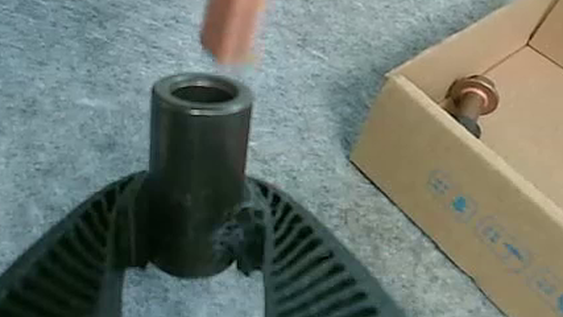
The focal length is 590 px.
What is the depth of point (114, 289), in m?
0.10
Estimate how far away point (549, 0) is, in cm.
29.9
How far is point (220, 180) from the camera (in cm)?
10.7
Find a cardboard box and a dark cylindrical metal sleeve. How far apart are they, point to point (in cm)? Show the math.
Cardboard box: at (526, 204), depth ≈ 18.9 cm
Dark cylindrical metal sleeve: at (199, 111), depth ≈ 10.2 cm
Gap across the image ≈ 10.5 cm
Depth gap = 18.9 - 10.2 = 8.7 cm
Straight-line distance = √(gap across the image² + depth gap²) = √(10.5² + 8.7²) = 13.6 cm
